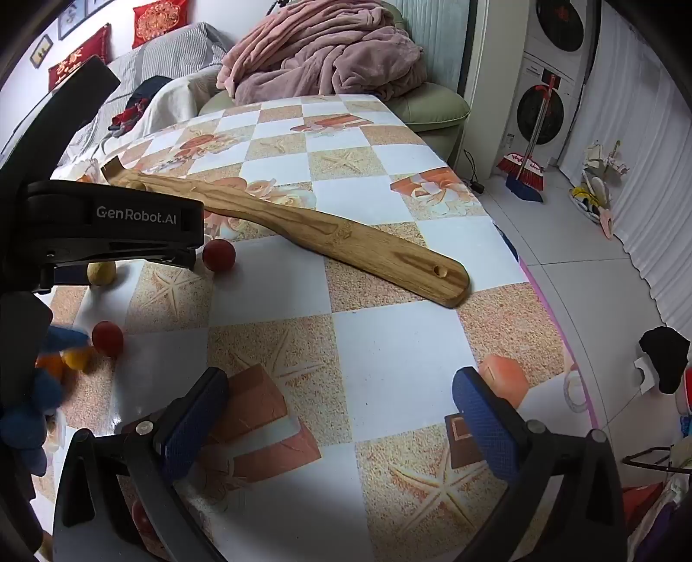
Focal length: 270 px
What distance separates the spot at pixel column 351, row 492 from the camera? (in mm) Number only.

85

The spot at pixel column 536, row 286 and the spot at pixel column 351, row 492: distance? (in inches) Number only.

6.3

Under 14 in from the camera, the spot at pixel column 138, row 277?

yes

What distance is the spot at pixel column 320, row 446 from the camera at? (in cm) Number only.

9.7

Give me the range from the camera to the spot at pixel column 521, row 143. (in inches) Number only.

50.3

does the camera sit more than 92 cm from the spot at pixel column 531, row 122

yes

